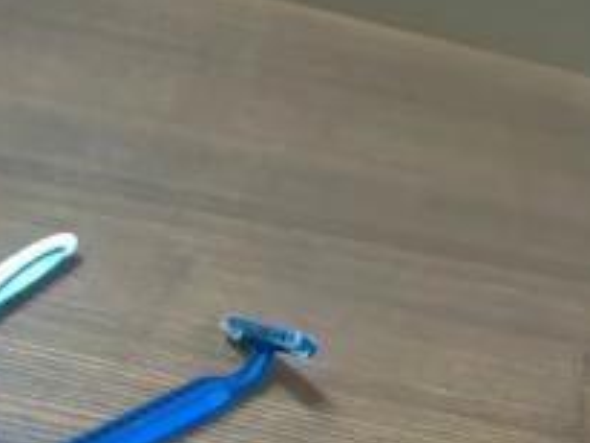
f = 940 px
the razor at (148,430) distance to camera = 0.32 m
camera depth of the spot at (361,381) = 0.35 m
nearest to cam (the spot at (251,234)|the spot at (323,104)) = the spot at (251,234)
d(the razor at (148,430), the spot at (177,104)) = 0.22 m
